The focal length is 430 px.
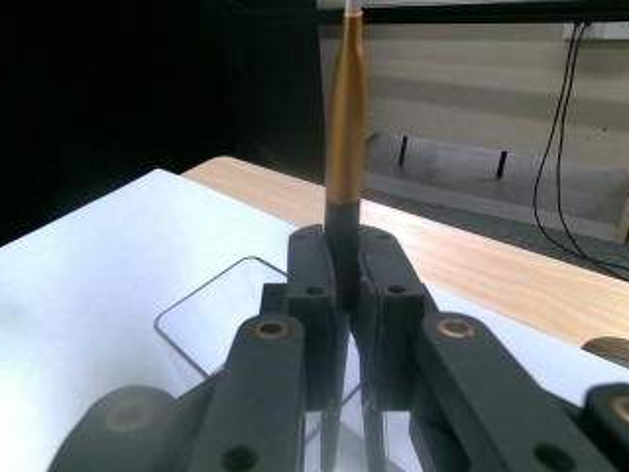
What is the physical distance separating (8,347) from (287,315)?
1.188ft

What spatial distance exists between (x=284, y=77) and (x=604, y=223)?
1.108 metres

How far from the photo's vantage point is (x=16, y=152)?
103.1 centimetres

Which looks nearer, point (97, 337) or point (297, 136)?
point (97, 337)

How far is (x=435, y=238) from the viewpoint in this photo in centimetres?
40.7

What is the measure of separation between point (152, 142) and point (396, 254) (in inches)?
54.50

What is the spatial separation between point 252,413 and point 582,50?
1.326 meters

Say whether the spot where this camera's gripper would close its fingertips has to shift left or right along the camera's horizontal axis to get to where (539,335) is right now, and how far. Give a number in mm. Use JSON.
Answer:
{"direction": "right", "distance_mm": 138}

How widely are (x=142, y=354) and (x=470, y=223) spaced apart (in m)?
1.350

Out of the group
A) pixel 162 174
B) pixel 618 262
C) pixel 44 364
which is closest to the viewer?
pixel 44 364

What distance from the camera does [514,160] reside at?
1762 millimetres

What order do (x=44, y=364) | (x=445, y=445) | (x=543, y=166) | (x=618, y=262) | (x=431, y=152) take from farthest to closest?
(x=431, y=152) → (x=543, y=166) → (x=618, y=262) → (x=44, y=364) → (x=445, y=445)

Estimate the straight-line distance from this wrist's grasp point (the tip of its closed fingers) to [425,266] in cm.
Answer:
27.9

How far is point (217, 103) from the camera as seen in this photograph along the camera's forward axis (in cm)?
143.1

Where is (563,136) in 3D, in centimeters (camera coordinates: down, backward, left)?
(-28.2, -122.4, -70.4)

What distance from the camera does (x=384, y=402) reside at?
83 millimetres

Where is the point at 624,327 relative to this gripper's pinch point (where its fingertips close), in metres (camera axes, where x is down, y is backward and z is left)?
(0.056, -0.184, -0.206)

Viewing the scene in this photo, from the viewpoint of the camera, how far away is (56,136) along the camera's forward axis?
1.097 meters

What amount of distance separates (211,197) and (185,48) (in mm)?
1077

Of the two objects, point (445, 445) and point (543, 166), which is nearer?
point (445, 445)

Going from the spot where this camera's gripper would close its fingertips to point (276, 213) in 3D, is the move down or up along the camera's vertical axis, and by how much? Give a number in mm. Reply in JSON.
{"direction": "up", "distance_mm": 32}

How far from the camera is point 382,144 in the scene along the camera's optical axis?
6.817 feet

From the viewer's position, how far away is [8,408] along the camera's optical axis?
0.929 feet

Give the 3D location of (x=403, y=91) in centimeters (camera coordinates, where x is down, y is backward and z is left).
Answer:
(-49.7, -147.4, -30.6)

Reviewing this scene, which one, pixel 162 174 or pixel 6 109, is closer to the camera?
pixel 162 174

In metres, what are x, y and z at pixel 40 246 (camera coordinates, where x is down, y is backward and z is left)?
(0.012, -0.454, 0.299)

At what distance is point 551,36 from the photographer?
1108 millimetres
